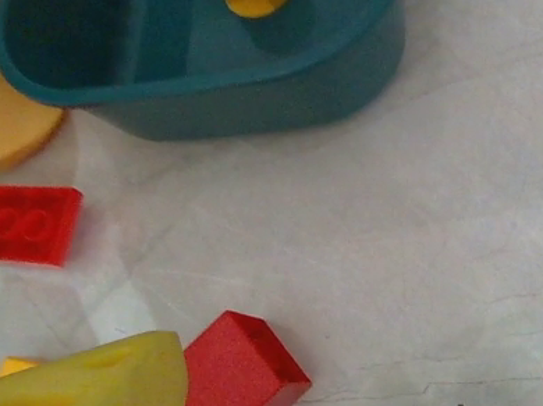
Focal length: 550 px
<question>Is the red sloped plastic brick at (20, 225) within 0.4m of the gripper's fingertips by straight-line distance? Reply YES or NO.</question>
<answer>YES</answer>
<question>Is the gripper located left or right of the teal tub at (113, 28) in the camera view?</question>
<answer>right</answer>
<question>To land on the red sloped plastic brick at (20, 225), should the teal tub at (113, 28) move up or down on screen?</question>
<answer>down</answer>
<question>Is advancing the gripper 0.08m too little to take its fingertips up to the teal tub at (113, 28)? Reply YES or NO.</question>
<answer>YES</answer>
